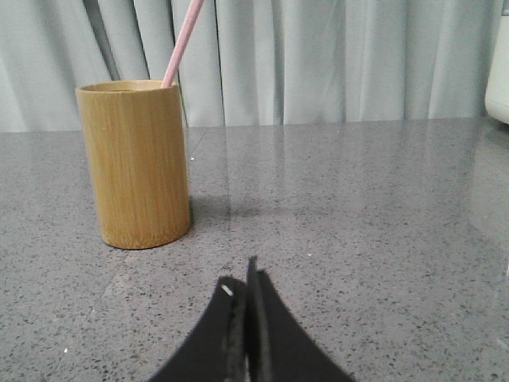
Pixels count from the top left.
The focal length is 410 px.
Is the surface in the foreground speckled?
Yes, it is speckled.
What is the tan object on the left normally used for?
It is normally used for holding things such as utensils or a drink.
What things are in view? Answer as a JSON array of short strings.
["tan wooden-looking cup", "pink stick or handle", "grey speckled countertop", "pale backdrop with vertical folds", "white object at the right edge", "dark gripper"]
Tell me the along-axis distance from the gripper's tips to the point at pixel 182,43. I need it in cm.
23.1 cm
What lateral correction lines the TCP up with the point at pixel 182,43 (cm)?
4.5 cm left
